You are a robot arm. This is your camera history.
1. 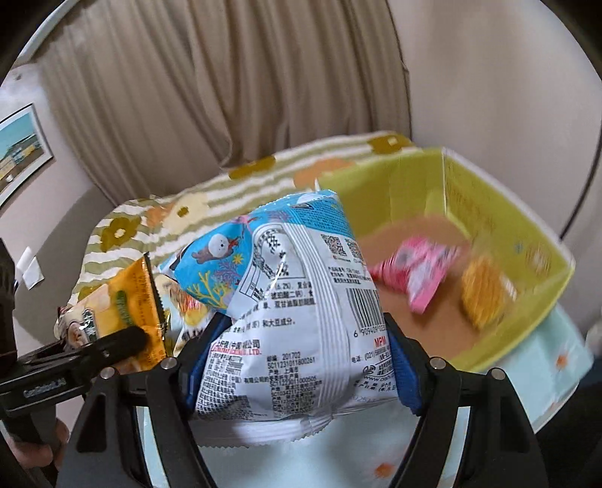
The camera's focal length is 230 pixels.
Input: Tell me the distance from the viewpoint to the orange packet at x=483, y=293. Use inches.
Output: 8.7 inches.
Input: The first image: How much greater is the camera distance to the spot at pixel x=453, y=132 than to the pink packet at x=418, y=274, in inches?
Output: 21.7 inches.
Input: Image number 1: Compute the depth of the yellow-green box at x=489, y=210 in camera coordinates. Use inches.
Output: 10.2 inches.
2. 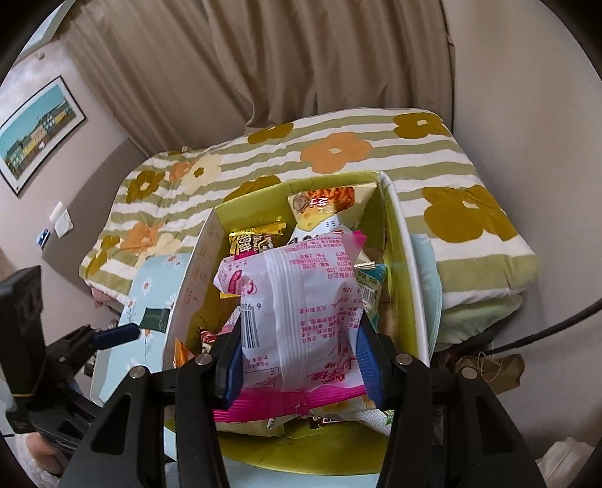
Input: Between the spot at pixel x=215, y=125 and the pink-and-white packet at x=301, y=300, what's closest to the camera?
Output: The pink-and-white packet at x=301, y=300.
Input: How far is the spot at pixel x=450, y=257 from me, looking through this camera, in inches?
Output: 16.6 inches.
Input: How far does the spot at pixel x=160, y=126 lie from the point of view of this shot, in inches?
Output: 50.4 inches.
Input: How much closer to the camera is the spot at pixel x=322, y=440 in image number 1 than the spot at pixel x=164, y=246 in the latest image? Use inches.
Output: 24.8 inches.
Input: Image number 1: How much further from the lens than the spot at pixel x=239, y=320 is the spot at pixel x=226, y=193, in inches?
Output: 39.1 inches.
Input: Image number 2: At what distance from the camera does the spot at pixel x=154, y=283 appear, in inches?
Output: 18.8 inches.
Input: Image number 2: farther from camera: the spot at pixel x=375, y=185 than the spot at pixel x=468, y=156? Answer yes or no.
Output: No.
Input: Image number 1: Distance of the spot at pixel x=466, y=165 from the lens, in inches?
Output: 11.1 inches.
